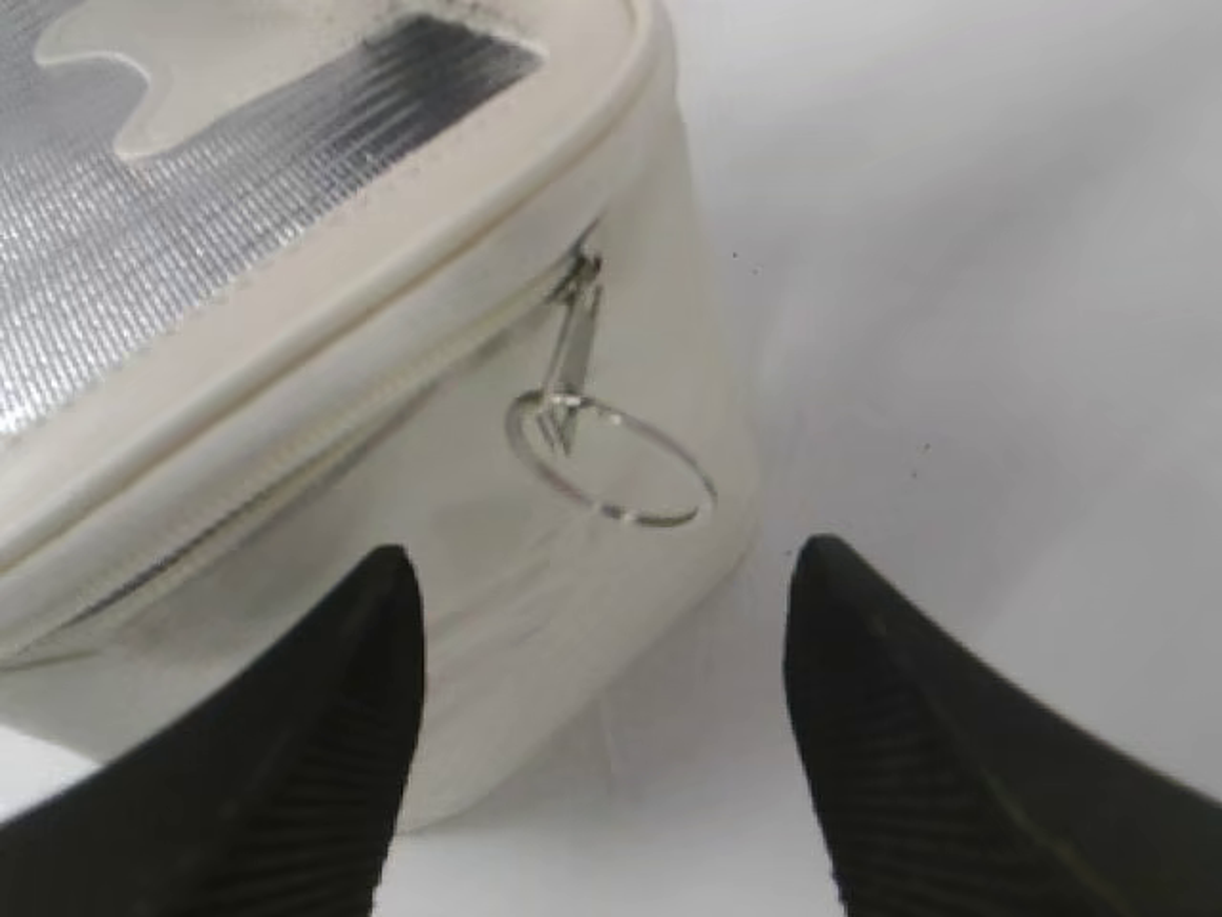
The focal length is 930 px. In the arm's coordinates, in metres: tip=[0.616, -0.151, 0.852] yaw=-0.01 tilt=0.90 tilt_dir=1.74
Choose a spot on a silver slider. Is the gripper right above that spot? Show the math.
Silver slider: at (575, 316)
Going straight down, the gripper lands at: (711, 741)
Offset right in the image ≈ -0.003 m
Offset up in the image ≈ 0.045 m
Image right, in the arm's axes = (cos(yaw), sin(yaw)) = (cos(-0.01), sin(-0.01)) = (1.000, -0.010)
Image up, in the arm's axes = (-sin(yaw), cos(yaw)) = (0.010, 1.000)
Move = offset right · image right + offset up · image up = -0.003 · (1.000, -0.010) + 0.045 · (0.010, 1.000) = (-0.003, 0.045) m
Goal = tip + move = (0.616, -0.151) + (-0.003, 0.045) = (0.613, -0.106) m
Length of the move = √((-0.003)² + 0.045²) = 0.045 m
Lined up (within 0.02 m)? 0.045 ≥ 0.02, so no
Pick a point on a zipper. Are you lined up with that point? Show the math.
Zipper: at (365, 409)
Going straight down, the gripper lands at: (711, 741)
Offset right in the image ≈ -0.025 m
Offset up in the image ≈ 0.023 m
Image right, in the arm's axes = (cos(yaw), sin(yaw)) = (cos(-0.01), sin(-0.01)) = (1.000, -0.010)
Image up, in the arm's axes = (-sin(yaw), cos(yaw)) = (0.010, 1.000)
Move = offset right · image right + offset up · image up = -0.025 · (1.000, -0.010) + 0.023 · (0.010, 1.000) = (-0.025, 0.023) m
Goal = tip + move = (0.616, -0.151) + (-0.025, 0.023) = (0.591, -0.128) m
Length of the move = √((-0.025)² + 0.023²) = 0.034 m
Lined up (within 0.02 m)? 0.034 ≥ 0.02, so no
